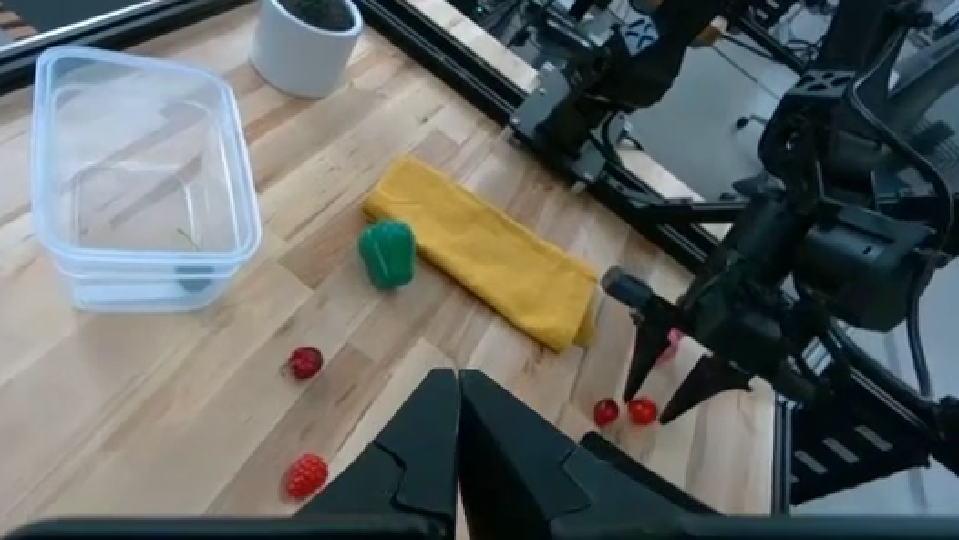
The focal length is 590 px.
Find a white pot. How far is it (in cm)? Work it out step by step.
Position in the image: (301, 53)
Edges: (259, 19), (349, 58)
Span in the image = sqrt((349 - 259)^2 + (58 - 19)^2) = 98 px
Actual span: about 9.0 cm
Distance from the camera = focal length * actual span / span in the image = 590 * 9.0 / 98 = 54.2 cm
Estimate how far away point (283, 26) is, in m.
0.534
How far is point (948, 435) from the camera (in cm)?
70.8
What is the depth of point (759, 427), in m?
0.608
